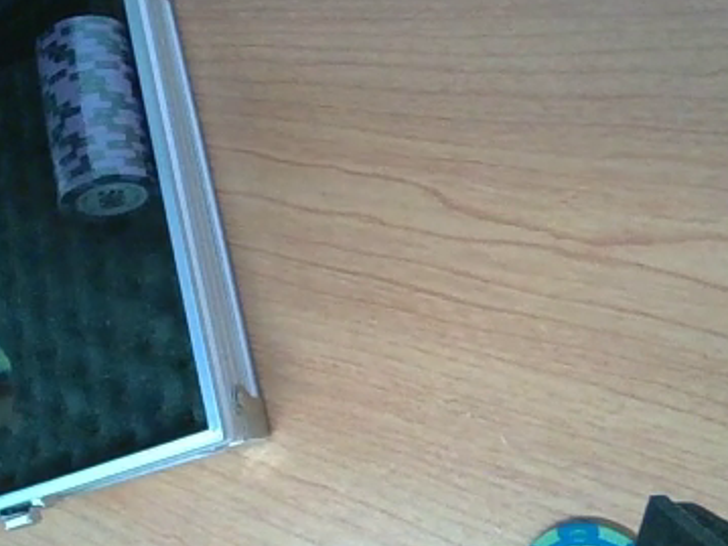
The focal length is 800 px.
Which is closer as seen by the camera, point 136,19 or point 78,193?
point 78,193

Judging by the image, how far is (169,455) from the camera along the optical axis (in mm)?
260

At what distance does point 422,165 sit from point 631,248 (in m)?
0.071

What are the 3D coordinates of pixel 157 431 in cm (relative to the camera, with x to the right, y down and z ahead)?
(-7.5, 5.8, 28.3)

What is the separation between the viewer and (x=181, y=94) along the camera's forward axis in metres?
0.310

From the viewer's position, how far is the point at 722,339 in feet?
0.744

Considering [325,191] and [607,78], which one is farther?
[325,191]

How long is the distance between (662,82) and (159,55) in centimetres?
17.7

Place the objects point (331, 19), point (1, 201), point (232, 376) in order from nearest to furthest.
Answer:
point (232, 376) < point (331, 19) < point (1, 201)

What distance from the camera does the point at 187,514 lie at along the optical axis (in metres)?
0.292

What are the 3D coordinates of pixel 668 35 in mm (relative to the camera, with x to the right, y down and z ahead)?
(88, -69, 243)

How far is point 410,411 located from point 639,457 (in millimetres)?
68

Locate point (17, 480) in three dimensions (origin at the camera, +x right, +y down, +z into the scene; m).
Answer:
(-0.142, 0.085, 0.310)

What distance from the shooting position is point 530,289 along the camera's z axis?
251 mm

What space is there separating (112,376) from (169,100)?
0.108 meters

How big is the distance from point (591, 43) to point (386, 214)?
82 mm

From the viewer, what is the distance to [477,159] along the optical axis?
10.36 inches

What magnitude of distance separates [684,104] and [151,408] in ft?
0.659

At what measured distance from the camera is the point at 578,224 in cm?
24.7

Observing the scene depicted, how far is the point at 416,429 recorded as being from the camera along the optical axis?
0.260 meters

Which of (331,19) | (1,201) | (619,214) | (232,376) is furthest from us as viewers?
(1,201)

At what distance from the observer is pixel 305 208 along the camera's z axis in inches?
11.37

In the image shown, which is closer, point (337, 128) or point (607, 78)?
point (607, 78)
